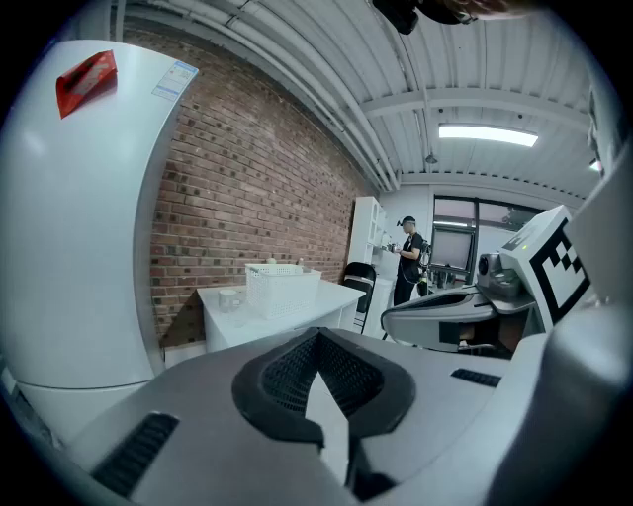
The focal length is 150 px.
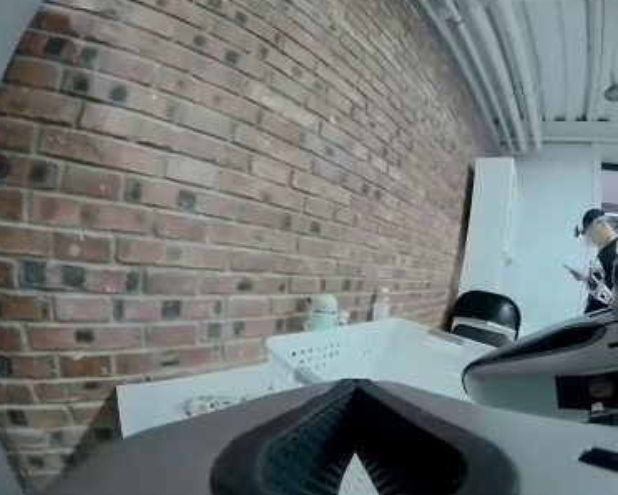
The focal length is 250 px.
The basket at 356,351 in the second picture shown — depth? 0.450 meters.
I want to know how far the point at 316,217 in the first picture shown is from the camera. 1.543 meters.
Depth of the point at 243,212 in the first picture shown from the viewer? 0.956 meters.
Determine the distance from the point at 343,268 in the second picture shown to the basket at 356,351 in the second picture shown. 0.420 meters.
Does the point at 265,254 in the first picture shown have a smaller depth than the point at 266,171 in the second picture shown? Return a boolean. False
